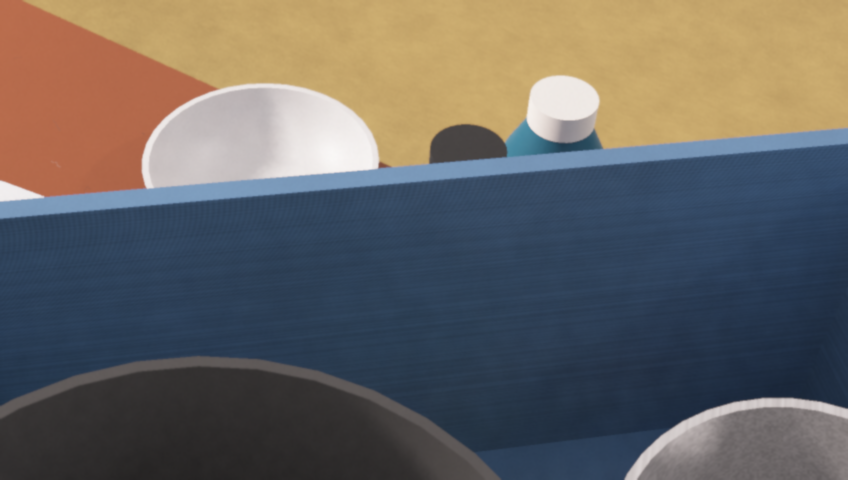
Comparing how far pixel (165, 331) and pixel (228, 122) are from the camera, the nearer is pixel (165, 331).
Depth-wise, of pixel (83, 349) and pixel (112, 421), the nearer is pixel (112, 421).
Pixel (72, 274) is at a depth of 421 mm.
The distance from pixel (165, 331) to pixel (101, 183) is 225 mm.
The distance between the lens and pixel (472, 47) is 1813 mm.
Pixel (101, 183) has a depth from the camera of 653 mm.
